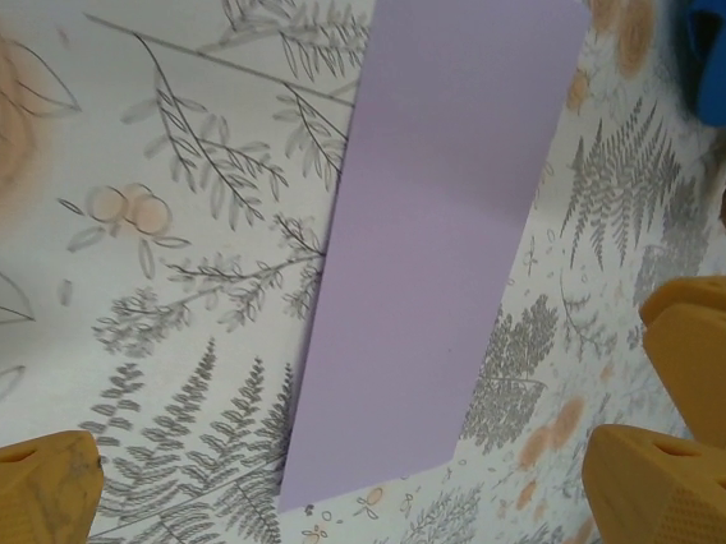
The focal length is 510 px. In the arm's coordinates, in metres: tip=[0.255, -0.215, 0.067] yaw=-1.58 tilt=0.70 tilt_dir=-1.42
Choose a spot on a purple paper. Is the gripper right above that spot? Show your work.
Purple paper: at (477, 41)
Going straight down, the gripper lands at: (198, 339)
Error right in the image ≈ 0.112 m
Error up in the image ≈ 0.079 m
Image right, in the arm's axes = (cos(yaw), sin(yaw)) = (cos(-1.58), sin(-1.58)) = (-0.009, -1.000)
Image up, in the arm's axes = (-sin(yaw), cos(yaw)) = (1.000, -0.009)
Move = error right × image right + error up × image up = 0.112 × (-0.009, -1.000) + 0.079 × (1.000, -0.009) = (0.078, -0.113) m
New position = tip + move = (0.255, -0.215) + (0.078, -0.113) = (0.333, -0.328) m
Distance to move = √(0.078² + (-0.113)²) = 0.137 m
Lined up (within 0.02 m)? 0.137 ≥ 0.02, so no
